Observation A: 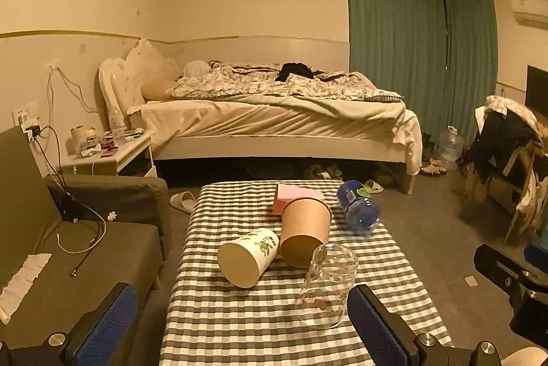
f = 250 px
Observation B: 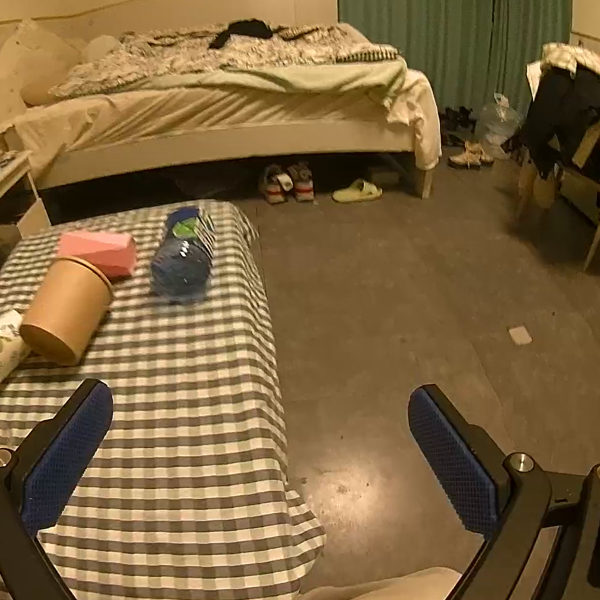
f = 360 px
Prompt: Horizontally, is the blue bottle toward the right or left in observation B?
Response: Left.

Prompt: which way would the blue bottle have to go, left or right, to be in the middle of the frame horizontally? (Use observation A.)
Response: Left.

